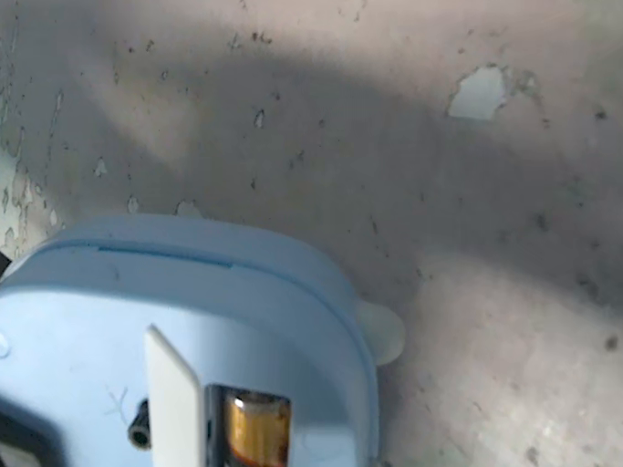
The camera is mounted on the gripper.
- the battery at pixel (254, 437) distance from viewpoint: 115 mm
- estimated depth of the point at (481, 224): 133 mm
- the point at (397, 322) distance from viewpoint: 149 mm
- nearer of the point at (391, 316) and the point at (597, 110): the point at (597, 110)
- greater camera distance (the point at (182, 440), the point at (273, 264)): the point at (273, 264)
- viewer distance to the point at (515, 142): 126 mm
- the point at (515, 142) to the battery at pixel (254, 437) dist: 71 mm
